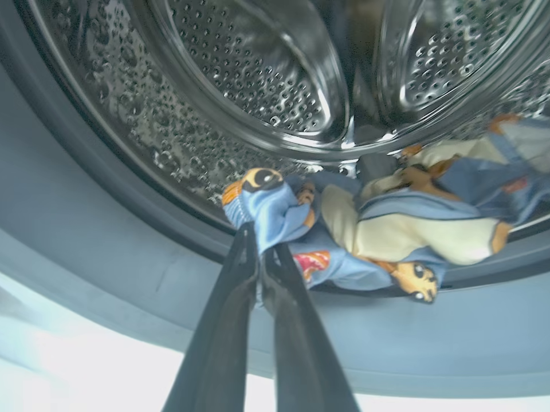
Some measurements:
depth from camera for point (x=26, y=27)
About 102 mm.

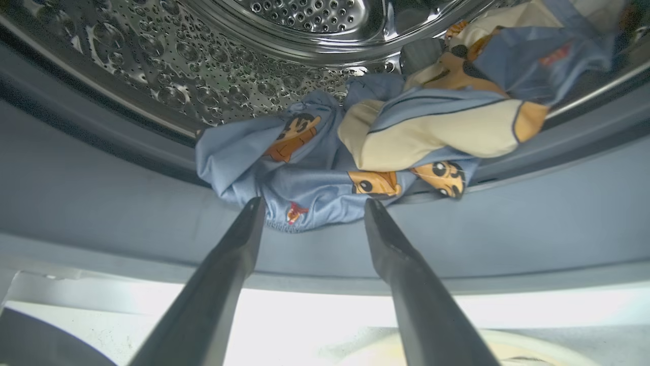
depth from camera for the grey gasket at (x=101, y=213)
About 114 mm.

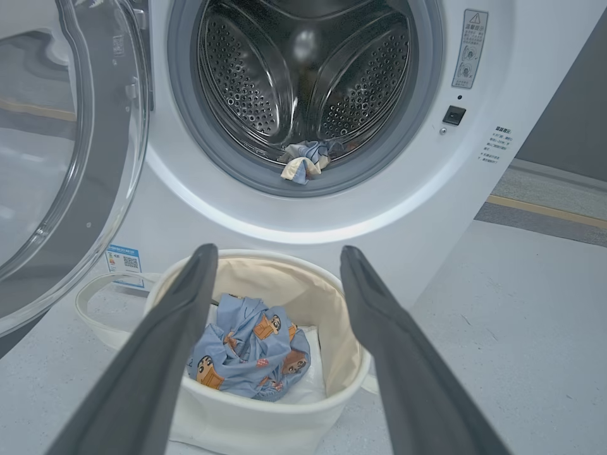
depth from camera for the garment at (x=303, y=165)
About 449 mm.

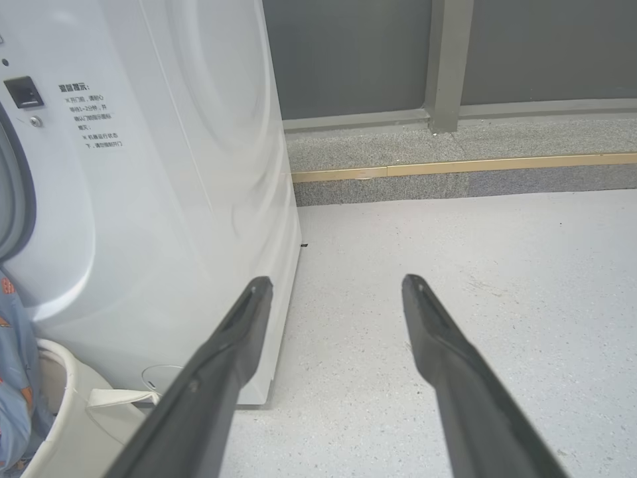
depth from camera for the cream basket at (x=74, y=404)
About 338 mm.

